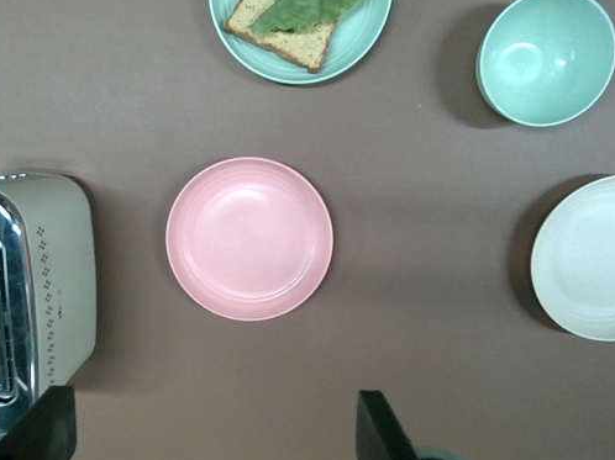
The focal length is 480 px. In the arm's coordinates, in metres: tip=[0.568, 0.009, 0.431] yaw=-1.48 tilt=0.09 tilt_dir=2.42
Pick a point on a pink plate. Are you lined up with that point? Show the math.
Pink plate: at (250, 236)
Going straight down, the gripper lands at: (261, 234)
Offset right in the image ≈ -0.014 m
Offset up in the image ≈ -0.002 m
Image right, in the arm's axes = (cos(yaw), sin(yaw)) = (cos(-1.48), sin(-1.48)) = (0.091, -0.996)
Image up, in the arm's axes = (-sin(yaw), cos(yaw)) = (0.996, 0.091)
Move = offset right · image right + offset up · image up = -0.014 · (0.091, -0.996) + (-0.002) · (0.996, 0.091) = (-0.003, 0.014) m
New position = tip + move = (0.568, 0.009) + (-0.003, 0.014) = (0.565, 0.023) m
Distance to move = √((-0.003)² + 0.014²) = 0.014 m
Lined up (within 0.02 m)? 0.014 < 0.02, so yes
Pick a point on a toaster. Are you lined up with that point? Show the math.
Toaster: at (5, 239)
Going straight down, the gripper lands at: (261, 234)
Offset right in the image ≈ -0.221 m
Offset up in the image ≈ 0.024 m
Image right, in the arm's axes = (cos(yaw), sin(yaw)) = (cos(-1.48), sin(-1.48)) = (0.091, -0.996)
Image up, in the arm's axes = (-sin(yaw), cos(yaw)) = (0.996, 0.091)
Move = offset right · image right + offset up · image up = -0.221 · (0.091, -0.996) + 0.024 · (0.996, 0.091) = (0.004, 0.222) m
New position = tip + move = (0.568, 0.009) + (0.004, 0.222) = (0.572, 0.231) m
Distance to move = √(0.004² + 0.222²) = 0.222 m
Lined up (within 0.02 m)? 0.222 ≥ 0.02, so no
